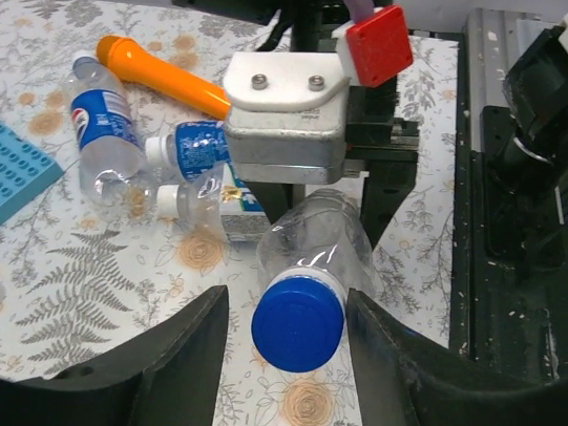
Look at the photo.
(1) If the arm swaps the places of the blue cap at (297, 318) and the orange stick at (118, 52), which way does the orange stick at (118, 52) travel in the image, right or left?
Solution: right
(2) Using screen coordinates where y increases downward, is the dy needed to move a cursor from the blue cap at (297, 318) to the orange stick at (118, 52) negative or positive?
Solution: negative
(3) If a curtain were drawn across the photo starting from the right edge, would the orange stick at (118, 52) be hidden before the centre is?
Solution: no
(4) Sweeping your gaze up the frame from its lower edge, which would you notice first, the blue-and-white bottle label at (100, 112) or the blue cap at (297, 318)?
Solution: the blue cap
